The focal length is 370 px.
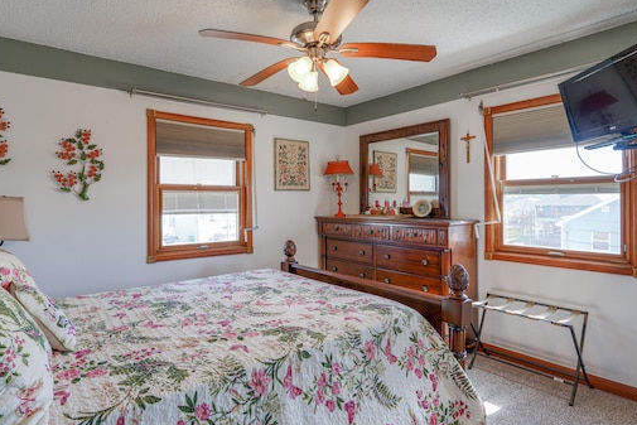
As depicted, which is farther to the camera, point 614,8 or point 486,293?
point 486,293

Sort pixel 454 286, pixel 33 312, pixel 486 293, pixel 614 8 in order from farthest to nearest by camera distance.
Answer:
pixel 486 293 → pixel 614 8 → pixel 454 286 → pixel 33 312

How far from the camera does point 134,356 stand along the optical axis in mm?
1406

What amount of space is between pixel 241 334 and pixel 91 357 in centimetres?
58

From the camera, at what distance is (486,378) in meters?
2.85

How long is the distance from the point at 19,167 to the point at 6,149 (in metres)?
0.14

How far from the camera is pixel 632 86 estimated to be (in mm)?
2089

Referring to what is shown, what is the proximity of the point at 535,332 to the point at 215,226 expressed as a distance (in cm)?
288

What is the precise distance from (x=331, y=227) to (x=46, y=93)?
2809mm

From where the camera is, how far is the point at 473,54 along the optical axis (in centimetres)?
304

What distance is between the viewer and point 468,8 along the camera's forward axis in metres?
2.30

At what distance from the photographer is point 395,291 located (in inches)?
86.0

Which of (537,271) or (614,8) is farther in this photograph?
(537,271)

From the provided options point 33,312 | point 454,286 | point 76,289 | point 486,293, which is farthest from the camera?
point 486,293

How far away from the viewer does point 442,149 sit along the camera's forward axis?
358 cm

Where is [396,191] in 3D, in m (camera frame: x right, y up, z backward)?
(0.83, 0.23, -4.06)

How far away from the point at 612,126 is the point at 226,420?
8.31 ft

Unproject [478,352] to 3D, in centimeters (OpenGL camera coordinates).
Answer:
(135, -119, -331)

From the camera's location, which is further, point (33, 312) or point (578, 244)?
point (578, 244)

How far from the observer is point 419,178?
3798mm

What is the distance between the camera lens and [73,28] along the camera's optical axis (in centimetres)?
240

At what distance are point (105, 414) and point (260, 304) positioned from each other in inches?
42.9

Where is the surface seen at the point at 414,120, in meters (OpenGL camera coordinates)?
(0.97, 0.94, -3.85)
